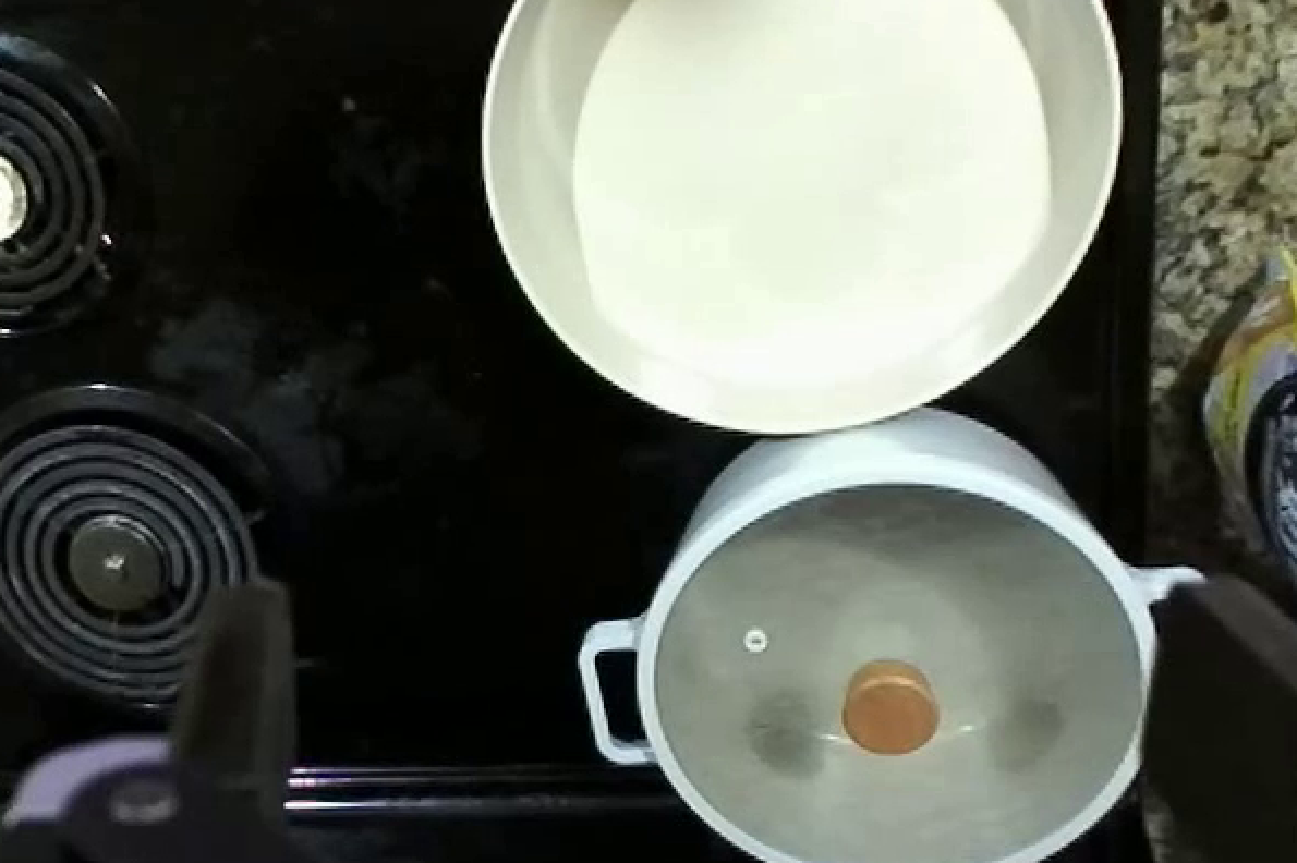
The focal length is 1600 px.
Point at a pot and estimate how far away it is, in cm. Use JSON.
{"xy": [890, 643], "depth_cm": 81.3}
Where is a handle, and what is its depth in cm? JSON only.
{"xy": [620, 633], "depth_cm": 82.0}
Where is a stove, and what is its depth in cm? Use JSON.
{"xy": [192, 367], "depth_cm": 92.0}
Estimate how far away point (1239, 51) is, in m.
0.795
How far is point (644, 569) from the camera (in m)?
0.921
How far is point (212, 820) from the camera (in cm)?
11.4
